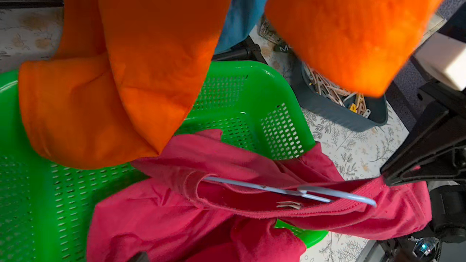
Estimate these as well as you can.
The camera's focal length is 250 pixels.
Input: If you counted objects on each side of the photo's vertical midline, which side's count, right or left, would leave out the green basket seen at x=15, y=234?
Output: right
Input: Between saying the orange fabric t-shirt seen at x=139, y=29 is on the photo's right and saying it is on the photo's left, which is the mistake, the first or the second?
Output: the first
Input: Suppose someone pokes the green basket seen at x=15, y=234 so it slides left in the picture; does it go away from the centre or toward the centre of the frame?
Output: away from the centre
